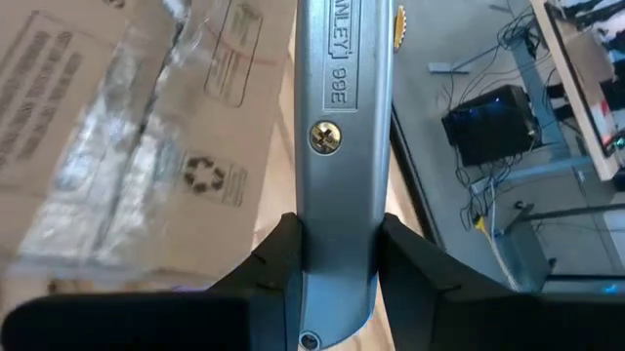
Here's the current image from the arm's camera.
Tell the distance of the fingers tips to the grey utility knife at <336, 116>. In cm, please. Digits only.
4.0

